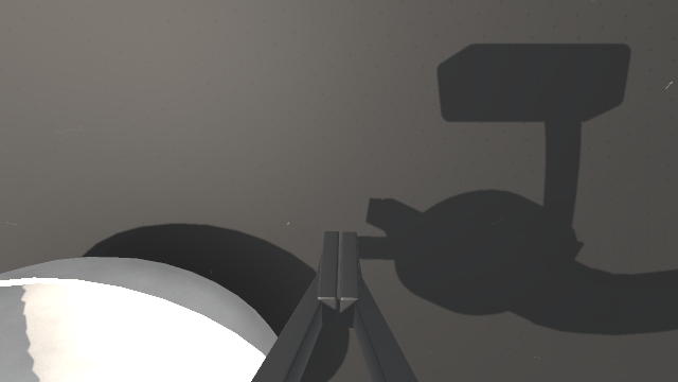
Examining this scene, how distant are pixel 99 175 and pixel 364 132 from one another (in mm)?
144

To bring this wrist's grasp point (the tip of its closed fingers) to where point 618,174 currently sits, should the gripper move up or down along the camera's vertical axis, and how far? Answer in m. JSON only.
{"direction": "up", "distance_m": 0.032}

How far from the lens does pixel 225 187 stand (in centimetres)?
15.1

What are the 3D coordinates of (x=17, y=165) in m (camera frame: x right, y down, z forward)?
(-0.171, -0.013, 0.146)

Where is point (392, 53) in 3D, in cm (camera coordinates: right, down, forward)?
(2.4, -6.1, 12.2)

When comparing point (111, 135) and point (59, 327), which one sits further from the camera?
point (59, 327)

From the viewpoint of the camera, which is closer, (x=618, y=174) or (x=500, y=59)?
(x=500, y=59)

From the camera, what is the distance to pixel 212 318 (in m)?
0.121

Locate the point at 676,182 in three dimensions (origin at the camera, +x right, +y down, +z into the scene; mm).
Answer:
(181, -5, 148)

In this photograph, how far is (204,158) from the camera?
0.472 feet

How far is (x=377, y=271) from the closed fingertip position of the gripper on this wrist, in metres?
0.069

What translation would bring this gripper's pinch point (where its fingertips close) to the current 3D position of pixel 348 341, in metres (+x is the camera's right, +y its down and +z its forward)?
(0.006, 0.089, 0.088)

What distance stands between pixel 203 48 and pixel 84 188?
0.106 meters

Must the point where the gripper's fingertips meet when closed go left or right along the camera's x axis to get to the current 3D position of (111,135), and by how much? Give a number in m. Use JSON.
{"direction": "left", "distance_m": 0.115}

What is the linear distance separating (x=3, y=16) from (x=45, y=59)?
0.019m

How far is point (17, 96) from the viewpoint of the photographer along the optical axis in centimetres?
13.1

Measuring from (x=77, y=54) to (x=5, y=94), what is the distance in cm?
4.5

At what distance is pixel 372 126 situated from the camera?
0.136 meters

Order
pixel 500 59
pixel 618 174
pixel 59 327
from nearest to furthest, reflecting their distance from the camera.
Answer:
1. pixel 500 59
2. pixel 618 174
3. pixel 59 327

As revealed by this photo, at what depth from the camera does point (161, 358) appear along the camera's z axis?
21.1 centimetres

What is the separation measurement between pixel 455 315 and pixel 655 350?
16.3cm

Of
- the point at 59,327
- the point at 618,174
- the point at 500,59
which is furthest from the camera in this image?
the point at 59,327

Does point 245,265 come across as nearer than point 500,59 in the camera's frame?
No

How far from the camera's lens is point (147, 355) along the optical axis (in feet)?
0.686

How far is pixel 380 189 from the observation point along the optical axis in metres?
0.151

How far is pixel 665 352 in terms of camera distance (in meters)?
0.210

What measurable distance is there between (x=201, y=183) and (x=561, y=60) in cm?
18.4
